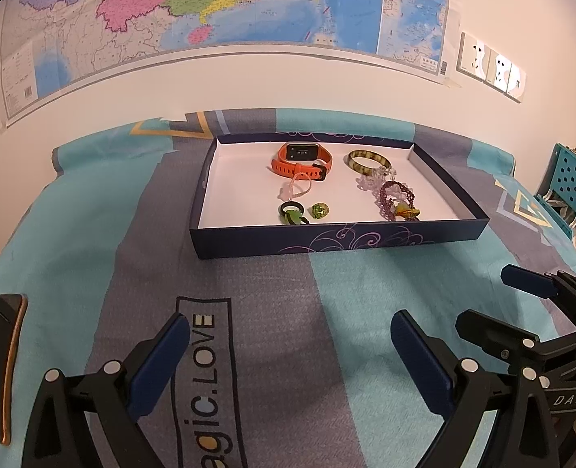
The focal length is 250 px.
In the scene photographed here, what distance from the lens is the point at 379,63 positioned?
0.322 metres

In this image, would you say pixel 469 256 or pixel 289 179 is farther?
pixel 289 179

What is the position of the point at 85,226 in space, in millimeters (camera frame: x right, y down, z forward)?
(-222, -10, 207)

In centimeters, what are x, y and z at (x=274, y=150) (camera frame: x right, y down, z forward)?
(-1.9, -11.1, 31.9)

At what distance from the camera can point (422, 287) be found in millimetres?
179

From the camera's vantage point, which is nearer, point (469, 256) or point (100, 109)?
point (469, 256)

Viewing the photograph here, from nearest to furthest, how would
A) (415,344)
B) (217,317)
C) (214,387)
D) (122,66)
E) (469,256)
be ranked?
(415,344) → (214,387) → (217,317) → (469,256) → (122,66)

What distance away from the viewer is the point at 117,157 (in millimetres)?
339

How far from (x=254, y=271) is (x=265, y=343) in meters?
0.059

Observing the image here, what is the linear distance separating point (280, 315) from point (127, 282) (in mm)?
123

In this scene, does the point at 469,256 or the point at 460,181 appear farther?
the point at 460,181

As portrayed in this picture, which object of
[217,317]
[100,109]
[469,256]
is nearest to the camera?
[217,317]

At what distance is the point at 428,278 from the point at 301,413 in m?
0.149

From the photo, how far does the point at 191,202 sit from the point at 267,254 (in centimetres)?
10.6

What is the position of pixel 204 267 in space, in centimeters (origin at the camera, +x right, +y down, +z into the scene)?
(-6.4, 2.6, 18.4)

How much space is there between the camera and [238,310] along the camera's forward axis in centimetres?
16.0

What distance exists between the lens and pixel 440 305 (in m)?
0.167

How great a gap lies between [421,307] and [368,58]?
1.233 ft

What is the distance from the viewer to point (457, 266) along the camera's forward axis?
0.648ft

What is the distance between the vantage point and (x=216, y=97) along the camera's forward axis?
1.112ft

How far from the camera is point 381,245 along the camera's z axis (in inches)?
8.15

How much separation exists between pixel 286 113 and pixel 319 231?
0.257 meters

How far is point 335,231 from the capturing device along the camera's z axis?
0.185m
